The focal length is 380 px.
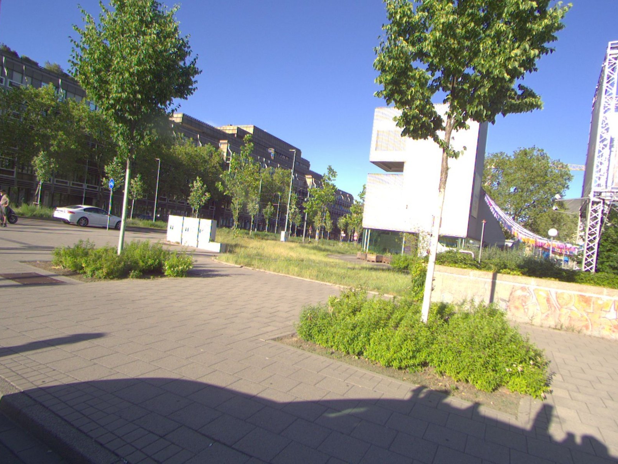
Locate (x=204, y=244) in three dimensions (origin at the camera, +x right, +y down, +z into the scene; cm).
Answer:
(-516, 59, 1920)

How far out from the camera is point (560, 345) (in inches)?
240

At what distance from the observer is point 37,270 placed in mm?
8006

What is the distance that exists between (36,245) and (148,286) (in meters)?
7.62

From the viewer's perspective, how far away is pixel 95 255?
8.02m

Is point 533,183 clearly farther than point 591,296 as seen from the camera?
Yes

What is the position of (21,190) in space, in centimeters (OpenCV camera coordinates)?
(-4647, -647, 6441)

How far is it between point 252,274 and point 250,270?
3.11ft

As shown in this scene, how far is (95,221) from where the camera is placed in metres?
27.9

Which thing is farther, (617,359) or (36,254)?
(36,254)

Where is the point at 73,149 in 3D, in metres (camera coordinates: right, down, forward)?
(-31.88, -10.72, 53.77)

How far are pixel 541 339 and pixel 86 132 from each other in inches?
2400

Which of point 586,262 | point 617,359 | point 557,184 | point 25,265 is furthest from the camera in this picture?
point 557,184

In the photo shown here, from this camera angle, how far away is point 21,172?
59952mm

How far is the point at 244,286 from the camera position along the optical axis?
8449 mm

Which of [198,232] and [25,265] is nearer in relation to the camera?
[25,265]

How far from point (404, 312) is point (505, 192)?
6970cm

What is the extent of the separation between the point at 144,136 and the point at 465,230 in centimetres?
2746

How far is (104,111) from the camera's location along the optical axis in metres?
8.62

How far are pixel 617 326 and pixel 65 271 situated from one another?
1106cm

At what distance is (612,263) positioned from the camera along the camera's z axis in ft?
43.8

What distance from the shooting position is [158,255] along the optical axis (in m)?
9.03

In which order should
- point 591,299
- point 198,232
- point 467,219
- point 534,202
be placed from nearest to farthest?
point 591,299
point 198,232
point 467,219
point 534,202
